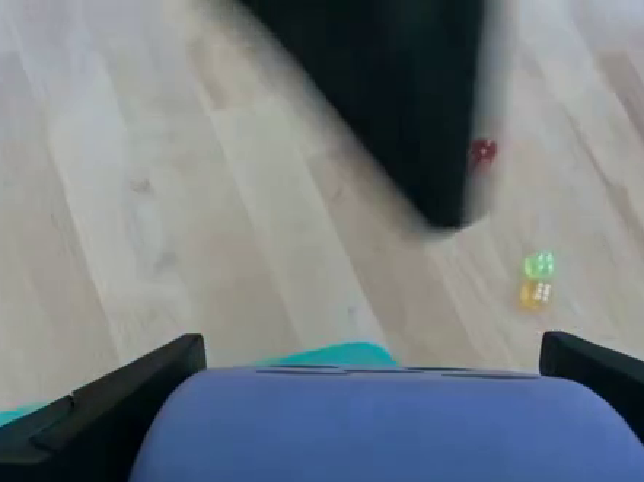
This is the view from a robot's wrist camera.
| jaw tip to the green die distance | 22.7 cm |
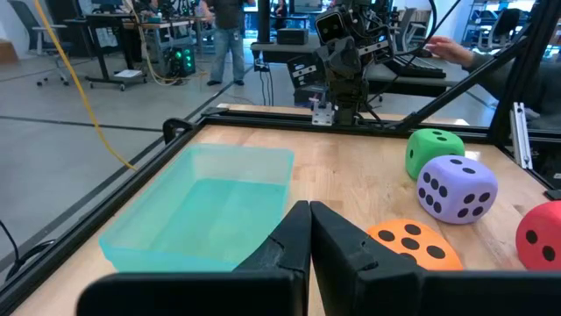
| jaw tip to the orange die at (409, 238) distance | 21.7 cm |
